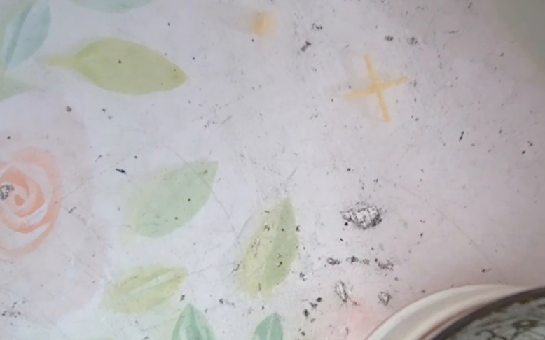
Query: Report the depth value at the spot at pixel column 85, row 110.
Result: Approximately 24.9 centimetres
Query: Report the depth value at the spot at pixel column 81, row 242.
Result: Approximately 23.2 centimetres
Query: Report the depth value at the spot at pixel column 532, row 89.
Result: Approximately 22.1 centimetres
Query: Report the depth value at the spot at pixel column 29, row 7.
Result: Approximately 26.7 centimetres
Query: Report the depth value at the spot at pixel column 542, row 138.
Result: Approximately 21.4 centimetres
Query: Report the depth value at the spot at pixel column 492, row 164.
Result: Approximately 21.4 centimetres
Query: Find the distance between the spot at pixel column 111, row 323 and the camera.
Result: Approximately 22.1 centimetres
